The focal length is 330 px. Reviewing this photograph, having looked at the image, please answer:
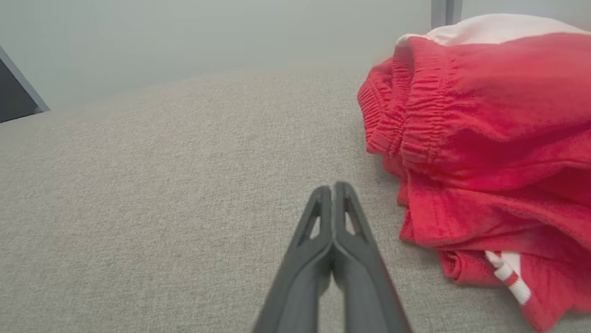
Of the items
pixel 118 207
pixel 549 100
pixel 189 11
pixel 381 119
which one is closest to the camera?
pixel 549 100

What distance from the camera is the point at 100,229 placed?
0.26 metres

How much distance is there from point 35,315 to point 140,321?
80mm

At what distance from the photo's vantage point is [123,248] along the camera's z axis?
235 millimetres

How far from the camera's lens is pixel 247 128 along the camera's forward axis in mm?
305

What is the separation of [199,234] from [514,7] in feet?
2.48

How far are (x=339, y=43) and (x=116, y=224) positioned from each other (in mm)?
612

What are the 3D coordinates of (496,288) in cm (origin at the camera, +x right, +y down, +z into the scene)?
(9.9, 6.1, 15.3)

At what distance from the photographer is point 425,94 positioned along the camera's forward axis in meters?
0.15

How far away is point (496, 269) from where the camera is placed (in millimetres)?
146

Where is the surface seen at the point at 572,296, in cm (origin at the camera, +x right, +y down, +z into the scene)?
(11.9, 5.6, 12.9)

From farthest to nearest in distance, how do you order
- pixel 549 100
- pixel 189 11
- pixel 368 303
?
pixel 189 11 → pixel 549 100 → pixel 368 303

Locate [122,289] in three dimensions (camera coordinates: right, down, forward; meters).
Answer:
(-0.106, 0.075, 0.212)

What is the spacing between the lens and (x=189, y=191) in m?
0.26

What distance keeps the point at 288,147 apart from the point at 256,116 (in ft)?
0.23

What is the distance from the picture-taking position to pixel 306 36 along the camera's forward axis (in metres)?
0.72

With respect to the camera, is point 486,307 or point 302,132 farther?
point 302,132

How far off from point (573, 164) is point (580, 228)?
26mm

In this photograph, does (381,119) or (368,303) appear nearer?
(368,303)

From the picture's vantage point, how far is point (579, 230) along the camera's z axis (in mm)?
120

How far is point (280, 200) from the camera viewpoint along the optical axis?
22.7 centimetres

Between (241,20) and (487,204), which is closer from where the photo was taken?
(487,204)

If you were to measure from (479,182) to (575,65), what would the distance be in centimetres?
6.6
